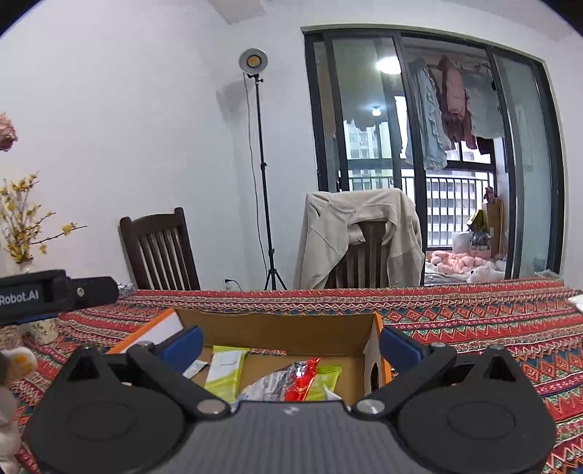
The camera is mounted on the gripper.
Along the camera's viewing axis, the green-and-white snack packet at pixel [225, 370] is 32.8 centimetres out.
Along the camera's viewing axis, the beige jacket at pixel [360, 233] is 111.7 centimetres out.
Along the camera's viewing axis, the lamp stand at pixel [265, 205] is 172.0 centimetres out.
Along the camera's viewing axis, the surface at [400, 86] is 164.8 centimetres out.
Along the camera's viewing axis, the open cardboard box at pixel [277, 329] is 38.7 centimetres out.
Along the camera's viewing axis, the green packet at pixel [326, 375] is 30.2 centimetres out.
